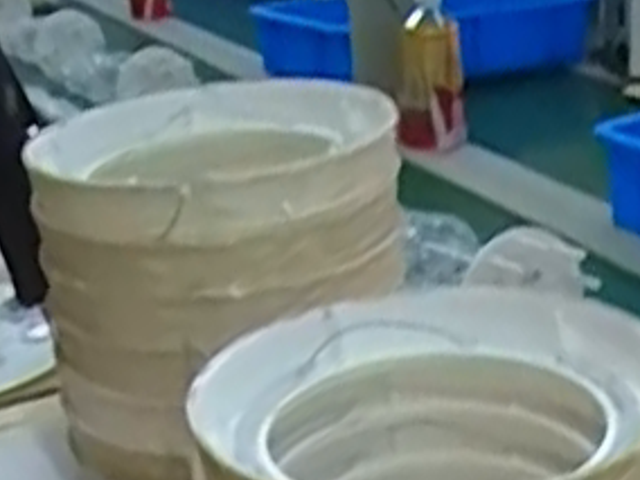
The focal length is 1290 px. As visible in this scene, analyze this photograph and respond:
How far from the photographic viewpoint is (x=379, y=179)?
0.717m

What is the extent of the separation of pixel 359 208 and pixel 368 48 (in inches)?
31.79

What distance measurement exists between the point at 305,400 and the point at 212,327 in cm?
7.2

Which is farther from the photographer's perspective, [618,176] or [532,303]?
[618,176]

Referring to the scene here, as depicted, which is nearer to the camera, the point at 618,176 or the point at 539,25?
the point at 618,176

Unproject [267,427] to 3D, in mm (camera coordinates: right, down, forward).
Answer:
(-25, 88, 609)

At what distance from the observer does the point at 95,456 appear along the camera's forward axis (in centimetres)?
76.8

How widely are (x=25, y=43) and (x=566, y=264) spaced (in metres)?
1.291

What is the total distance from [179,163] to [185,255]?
158mm

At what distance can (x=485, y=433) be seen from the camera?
2.190ft

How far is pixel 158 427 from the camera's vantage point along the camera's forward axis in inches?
28.49

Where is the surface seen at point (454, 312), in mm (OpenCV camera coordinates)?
(70, 37, 669)

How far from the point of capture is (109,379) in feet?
2.411

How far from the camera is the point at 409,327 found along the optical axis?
672 mm

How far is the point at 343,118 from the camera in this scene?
2.632ft

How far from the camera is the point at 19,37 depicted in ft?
6.606

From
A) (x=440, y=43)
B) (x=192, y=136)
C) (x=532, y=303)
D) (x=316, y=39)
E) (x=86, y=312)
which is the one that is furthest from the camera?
(x=316, y=39)

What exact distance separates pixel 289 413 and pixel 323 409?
2.6cm

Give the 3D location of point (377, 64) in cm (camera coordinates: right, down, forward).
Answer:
(6.6, -20.3, 149.1)

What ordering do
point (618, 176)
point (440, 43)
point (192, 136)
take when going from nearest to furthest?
point (192, 136)
point (618, 176)
point (440, 43)

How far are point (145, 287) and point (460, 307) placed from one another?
0.552 feet

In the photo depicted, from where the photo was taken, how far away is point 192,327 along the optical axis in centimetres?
69.0
